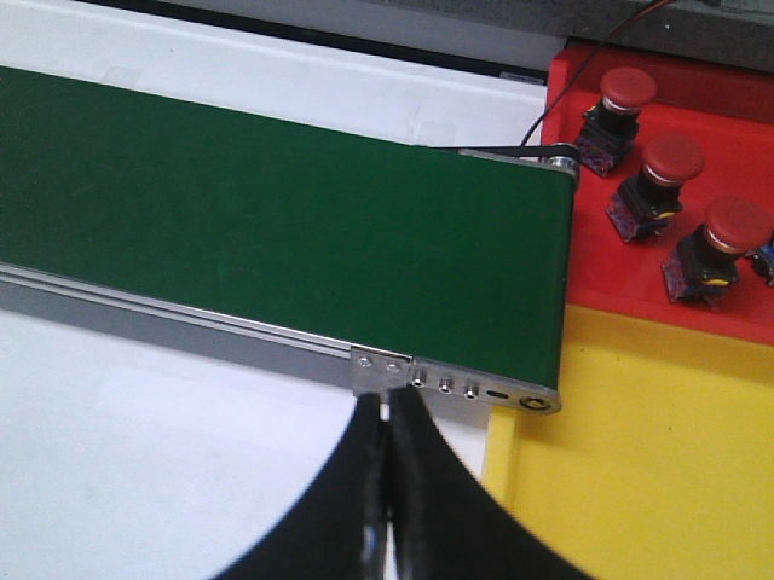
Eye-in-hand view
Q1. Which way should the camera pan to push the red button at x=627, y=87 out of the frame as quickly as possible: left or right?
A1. Left

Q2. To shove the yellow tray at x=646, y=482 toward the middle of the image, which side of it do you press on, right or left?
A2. Right

